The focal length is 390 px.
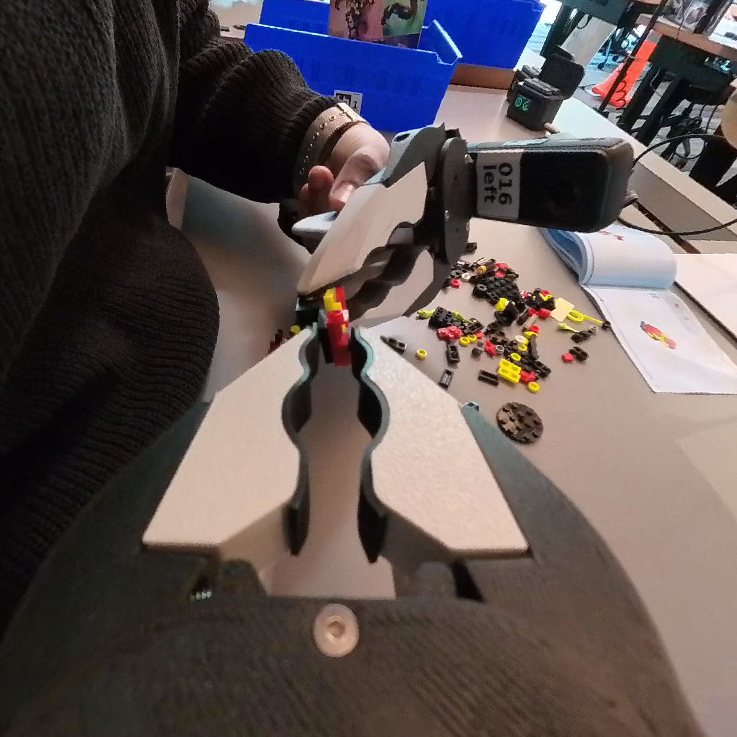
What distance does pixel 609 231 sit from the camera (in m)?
0.444

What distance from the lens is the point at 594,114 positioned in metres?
0.800

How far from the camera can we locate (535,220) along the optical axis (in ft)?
0.772

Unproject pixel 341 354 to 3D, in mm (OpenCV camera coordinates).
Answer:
(-11, -5, 142)

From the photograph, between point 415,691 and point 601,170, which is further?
point 601,170

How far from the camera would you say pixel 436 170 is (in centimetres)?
21.3

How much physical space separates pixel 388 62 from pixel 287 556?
58.8 cm

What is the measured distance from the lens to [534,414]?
0.963 ft

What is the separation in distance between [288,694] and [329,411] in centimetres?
22.0

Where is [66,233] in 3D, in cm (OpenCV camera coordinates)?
(-12.2, -5.4, 14.5)

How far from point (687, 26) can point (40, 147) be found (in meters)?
2.482

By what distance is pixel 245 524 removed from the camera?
0.215 ft

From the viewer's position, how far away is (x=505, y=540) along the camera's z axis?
6.7 centimetres

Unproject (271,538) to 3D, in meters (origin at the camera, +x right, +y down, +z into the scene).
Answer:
(-0.018, 0.030, 0.068)

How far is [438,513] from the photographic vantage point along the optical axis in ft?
0.231

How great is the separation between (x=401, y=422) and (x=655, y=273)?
0.448m

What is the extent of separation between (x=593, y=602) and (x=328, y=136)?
0.938 feet

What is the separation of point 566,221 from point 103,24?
229 millimetres

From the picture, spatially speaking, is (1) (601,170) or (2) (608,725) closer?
(2) (608,725)

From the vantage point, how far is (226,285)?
320 millimetres
